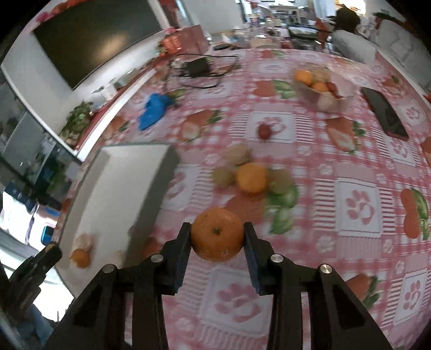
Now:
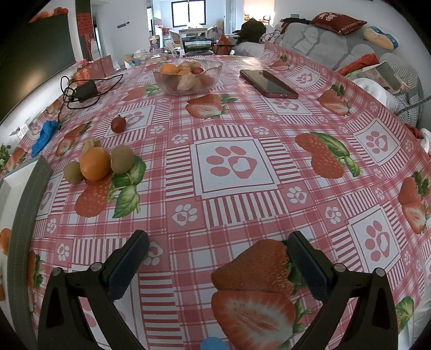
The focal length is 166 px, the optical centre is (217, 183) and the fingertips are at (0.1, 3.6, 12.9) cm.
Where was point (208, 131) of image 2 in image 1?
[347, 168]
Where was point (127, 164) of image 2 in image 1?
[285, 187]
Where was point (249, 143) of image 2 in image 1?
[372, 190]
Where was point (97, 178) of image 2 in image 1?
[254, 191]
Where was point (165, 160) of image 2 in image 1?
[314, 190]
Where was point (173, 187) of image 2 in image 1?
[320, 219]
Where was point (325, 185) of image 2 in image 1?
[405, 242]
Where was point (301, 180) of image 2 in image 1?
[394, 234]
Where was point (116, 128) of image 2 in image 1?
[263, 136]
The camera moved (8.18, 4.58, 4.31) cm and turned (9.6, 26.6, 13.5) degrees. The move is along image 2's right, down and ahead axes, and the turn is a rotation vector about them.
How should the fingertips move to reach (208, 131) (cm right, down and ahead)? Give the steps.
Same point in image 1: (347, 168)
Lens distortion: too large to triangulate
Depth by eye ~ 18.7 cm
Right of the camera ~ -1.0 cm
Down from the camera ~ -6.1 cm
From the fingertips = (right, down, depth) - fingertips = (-1.0, -6.1, 18.7) - (0.1, 3.6, 12.9) = (-1.1, -9.7, 5.8) cm
Between the fingers? no
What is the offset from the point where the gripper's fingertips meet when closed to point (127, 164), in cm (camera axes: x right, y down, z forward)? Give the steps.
Same point in image 1: (285, 187)
Lens distortion: too large to triangulate
Depth by eye ~ 14.4 cm
Right of the camera ~ -8.7 cm
Down from the camera ~ -1.9 cm
From the fingertips = (right, down, depth) - fingertips = (-8.7, -1.9, 14.4) - (0.1, 3.6, 12.9) = (-8.8, -5.5, 1.5) cm
Between the fingers? no
